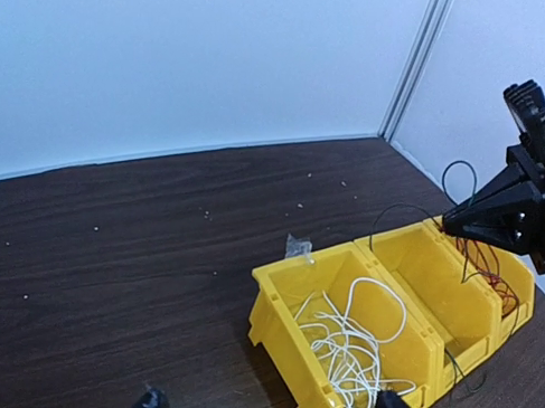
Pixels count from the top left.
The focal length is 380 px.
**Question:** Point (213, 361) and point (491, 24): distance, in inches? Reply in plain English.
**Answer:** A straight line from point (213, 361) to point (491, 24) would be 28.5 inches long.

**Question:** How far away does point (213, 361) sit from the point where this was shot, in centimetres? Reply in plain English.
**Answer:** The distance from the camera to point (213, 361) is 32.7 centimetres.

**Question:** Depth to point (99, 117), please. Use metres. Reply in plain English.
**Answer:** The camera sees point (99, 117) at a depth of 0.497 metres.

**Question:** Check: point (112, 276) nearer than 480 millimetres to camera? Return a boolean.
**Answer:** true

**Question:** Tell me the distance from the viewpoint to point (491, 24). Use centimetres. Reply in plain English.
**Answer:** From the viewpoint of this photo, point (491, 24) is 57.7 centimetres away.

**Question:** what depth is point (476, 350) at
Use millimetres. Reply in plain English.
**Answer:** From where the picture was taken, point (476, 350) is about 344 millimetres away.

